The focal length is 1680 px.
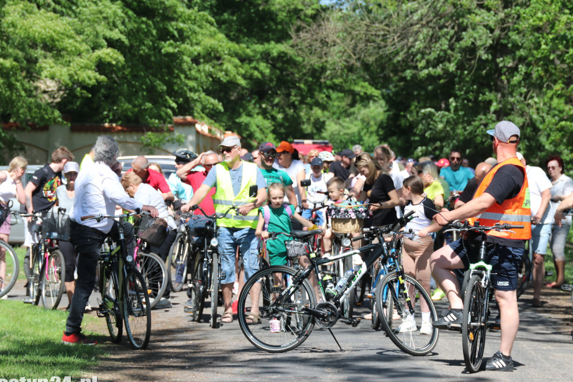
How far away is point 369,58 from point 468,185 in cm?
3742

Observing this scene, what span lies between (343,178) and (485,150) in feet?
88.3

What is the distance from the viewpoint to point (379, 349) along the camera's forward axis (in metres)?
16.1

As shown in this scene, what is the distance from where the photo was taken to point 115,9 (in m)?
46.7

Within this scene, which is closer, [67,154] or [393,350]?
[393,350]

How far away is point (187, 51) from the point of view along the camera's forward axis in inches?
2143

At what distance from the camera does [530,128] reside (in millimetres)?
49395

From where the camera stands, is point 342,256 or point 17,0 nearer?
point 342,256

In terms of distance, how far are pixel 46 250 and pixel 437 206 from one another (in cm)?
486

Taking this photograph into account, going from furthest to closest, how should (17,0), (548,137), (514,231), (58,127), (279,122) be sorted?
(279,122) > (58,127) > (548,137) > (17,0) > (514,231)

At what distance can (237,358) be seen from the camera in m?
15.2

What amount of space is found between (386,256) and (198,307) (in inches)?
152

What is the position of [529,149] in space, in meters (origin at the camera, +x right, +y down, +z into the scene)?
(7.34, -1.27, 50.61)

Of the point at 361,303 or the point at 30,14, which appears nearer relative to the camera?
the point at 361,303

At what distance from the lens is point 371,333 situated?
1812 centimetres

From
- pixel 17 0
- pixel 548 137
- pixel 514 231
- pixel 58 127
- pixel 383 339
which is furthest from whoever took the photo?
pixel 58 127

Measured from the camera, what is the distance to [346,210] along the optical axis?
18730mm

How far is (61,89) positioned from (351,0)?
12.8 m

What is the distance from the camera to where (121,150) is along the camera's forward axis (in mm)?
56037

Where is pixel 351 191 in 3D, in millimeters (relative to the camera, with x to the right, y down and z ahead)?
(861, 4, 22245)

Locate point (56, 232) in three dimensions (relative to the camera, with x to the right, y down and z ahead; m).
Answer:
(-2.67, 0.49, 19.53)

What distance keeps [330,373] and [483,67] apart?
38.1 m

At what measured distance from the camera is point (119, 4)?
49.3 m
